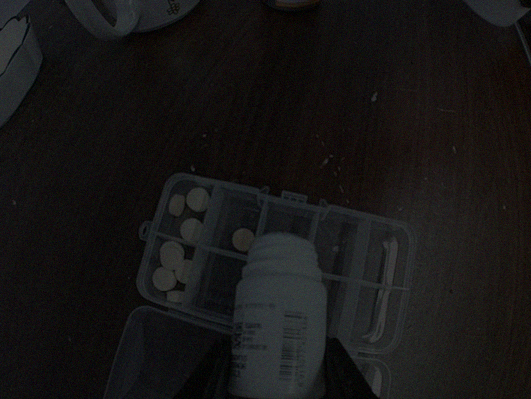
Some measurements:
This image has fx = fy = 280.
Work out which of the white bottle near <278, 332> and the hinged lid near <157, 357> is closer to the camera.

The white bottle.

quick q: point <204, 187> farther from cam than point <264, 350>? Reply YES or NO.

YES.

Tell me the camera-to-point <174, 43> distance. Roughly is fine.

Roughly 184 millimeters.

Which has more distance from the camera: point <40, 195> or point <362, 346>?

Point <40, 195>.

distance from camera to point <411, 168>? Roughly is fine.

Roughly 154 millimeters.

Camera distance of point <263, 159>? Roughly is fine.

Roughly 155 millimeters.

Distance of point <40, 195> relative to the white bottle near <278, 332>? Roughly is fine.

Roughly 188 millimeters.

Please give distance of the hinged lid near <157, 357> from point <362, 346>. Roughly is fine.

Roughly 106 millimeters.

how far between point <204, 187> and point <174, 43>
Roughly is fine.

Roughly 132 millimeters.

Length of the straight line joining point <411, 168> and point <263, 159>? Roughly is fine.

Roughly 89 millimeters.

